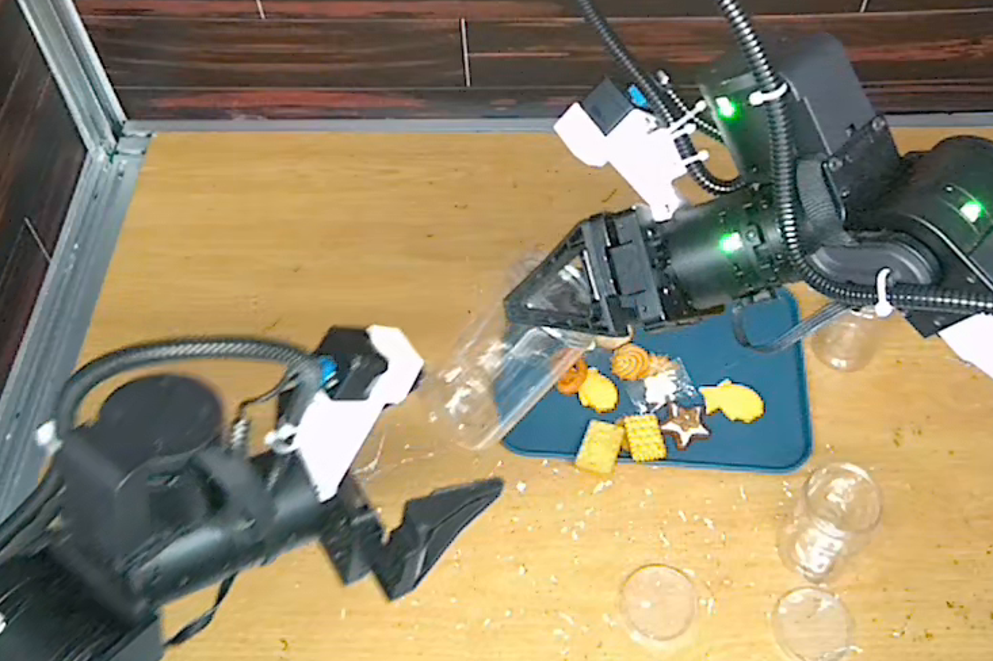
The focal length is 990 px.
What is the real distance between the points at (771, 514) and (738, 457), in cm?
6.5
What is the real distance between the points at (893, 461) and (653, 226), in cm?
53.2
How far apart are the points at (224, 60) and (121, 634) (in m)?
0.835
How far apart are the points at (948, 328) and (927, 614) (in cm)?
52.5
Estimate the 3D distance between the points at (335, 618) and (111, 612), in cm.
40.8
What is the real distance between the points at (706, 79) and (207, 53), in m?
0.831
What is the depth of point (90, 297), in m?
1.082
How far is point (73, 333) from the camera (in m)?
1.071
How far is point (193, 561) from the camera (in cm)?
50.5
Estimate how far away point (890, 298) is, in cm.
44.1
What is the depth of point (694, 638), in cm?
84.5
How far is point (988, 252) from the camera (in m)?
0.427
